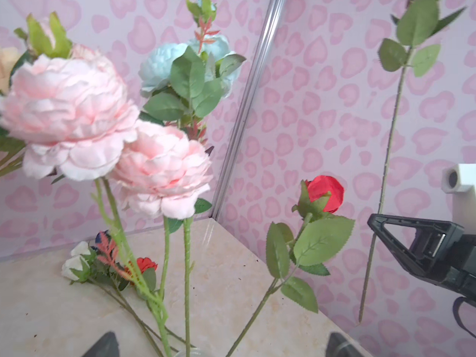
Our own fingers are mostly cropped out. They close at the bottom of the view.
<question>What tool-frame translation puts the tip on the big pink peony seen at (65, 108)?</question>
<answer>7.8cm left; 7.0cm up; 7.7cm forward.</answer>
<question>The red rose seen at (323, 185) closer than 10cm to the fingertips?</question>
<answer>Nope.</answer>
